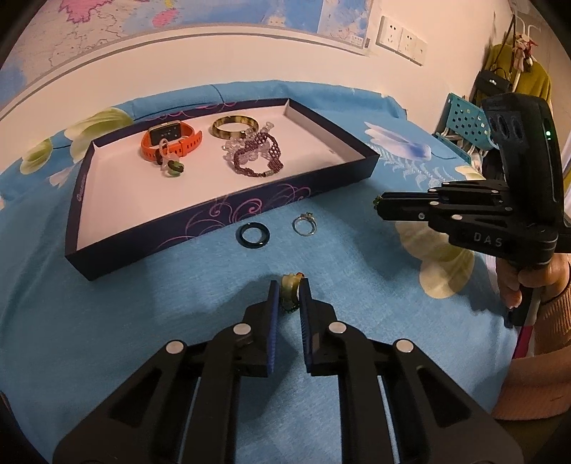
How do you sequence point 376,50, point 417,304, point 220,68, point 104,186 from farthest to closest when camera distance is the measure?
point 376,50 > point 220,68 > point 104,186 > point 417,304

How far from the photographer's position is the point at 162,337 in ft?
0.332

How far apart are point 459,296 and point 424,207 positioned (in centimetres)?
9.2

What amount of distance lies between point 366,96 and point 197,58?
0.399 m

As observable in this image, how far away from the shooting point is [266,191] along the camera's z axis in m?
0.159

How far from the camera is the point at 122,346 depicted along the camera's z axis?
3.52 inches

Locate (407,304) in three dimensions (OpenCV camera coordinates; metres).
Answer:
(0.089, 0.055, 0.139)

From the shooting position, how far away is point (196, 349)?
7.0 cm

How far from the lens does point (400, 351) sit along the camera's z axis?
0.062 metres

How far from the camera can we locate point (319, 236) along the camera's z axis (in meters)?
0.170

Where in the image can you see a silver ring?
[304,226]

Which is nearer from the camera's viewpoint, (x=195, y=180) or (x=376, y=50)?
(x=195, y=180)

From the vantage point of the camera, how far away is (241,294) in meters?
0.129

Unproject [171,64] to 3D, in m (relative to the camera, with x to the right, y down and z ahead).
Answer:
(-0.178, -0.254, 0.229)

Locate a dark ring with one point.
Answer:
(252, 234)

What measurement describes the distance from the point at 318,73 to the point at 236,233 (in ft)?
1.318

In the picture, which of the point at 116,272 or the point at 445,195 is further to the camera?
the point at 445,195

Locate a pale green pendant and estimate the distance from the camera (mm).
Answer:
[290,286], 120 mm

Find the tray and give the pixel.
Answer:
(228,214)

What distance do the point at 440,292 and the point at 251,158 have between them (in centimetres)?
22.2

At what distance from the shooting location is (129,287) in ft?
0.377
